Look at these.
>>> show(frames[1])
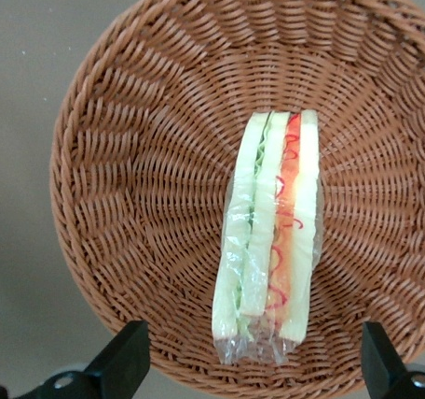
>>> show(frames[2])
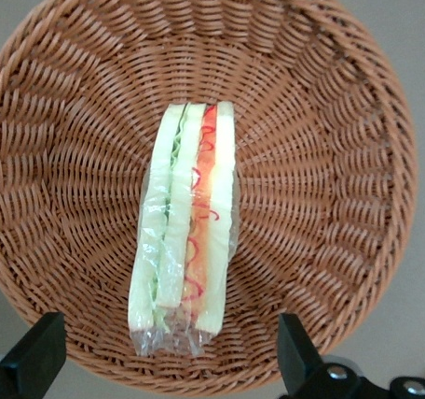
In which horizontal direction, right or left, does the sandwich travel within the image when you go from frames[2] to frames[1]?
right
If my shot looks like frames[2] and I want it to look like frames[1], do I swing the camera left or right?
left
